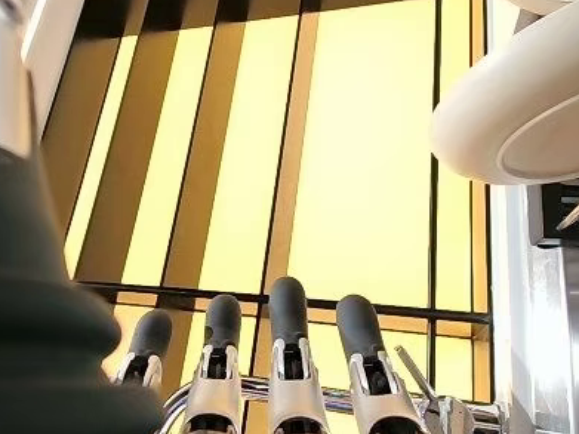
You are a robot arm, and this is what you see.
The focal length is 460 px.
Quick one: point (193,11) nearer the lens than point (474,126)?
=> no
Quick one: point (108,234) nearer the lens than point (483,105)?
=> no
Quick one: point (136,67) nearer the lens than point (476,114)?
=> no
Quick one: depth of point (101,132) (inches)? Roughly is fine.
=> 36 inches
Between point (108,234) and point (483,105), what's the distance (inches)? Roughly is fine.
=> 27 inches
